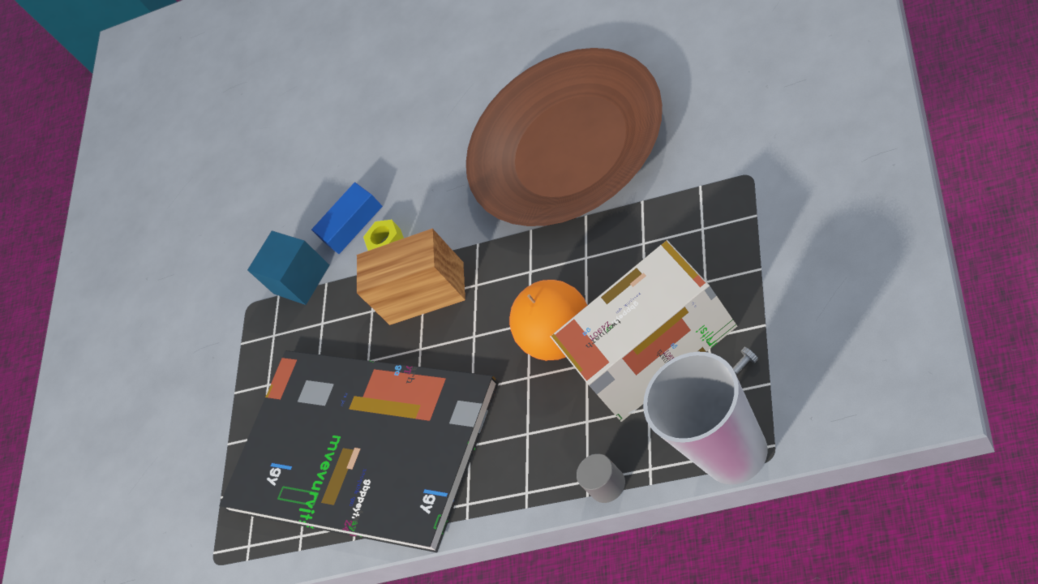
Prompt: Edge to edge, how wide is the block at column 410, row 276 in centimetres? Return JSON.
Response: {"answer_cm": 10}

Prompt: Give me the range from the camera to the book at column 362, row 448. (in centimetres) Return JSON.
Response: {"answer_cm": 135}

